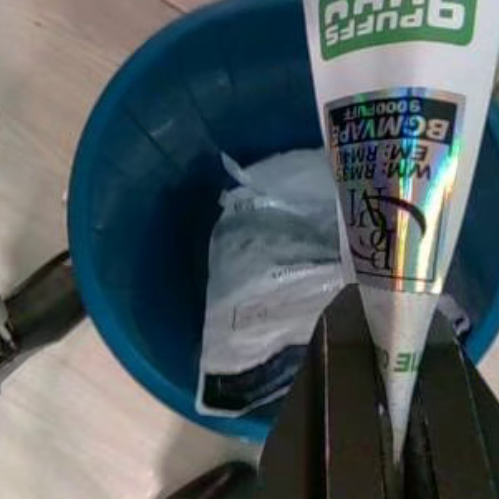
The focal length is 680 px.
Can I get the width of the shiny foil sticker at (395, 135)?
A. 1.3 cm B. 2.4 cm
A.
